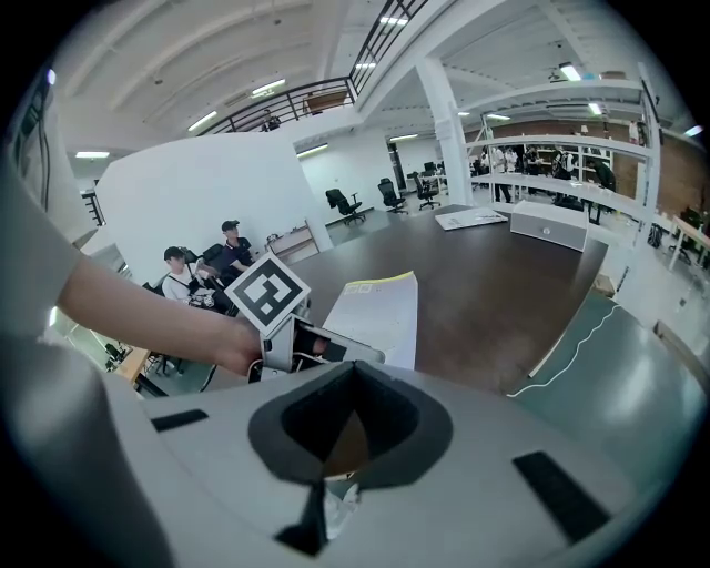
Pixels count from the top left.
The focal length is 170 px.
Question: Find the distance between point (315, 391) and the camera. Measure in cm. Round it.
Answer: 7 cm

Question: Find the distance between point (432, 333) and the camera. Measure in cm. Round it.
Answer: 27 cm

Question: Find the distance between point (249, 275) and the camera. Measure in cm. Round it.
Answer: 15 cm

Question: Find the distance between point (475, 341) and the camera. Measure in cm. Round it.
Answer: 23 cm

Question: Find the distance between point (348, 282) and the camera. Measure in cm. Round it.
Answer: 50 cm

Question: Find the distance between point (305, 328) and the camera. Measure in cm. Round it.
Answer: 17 cm

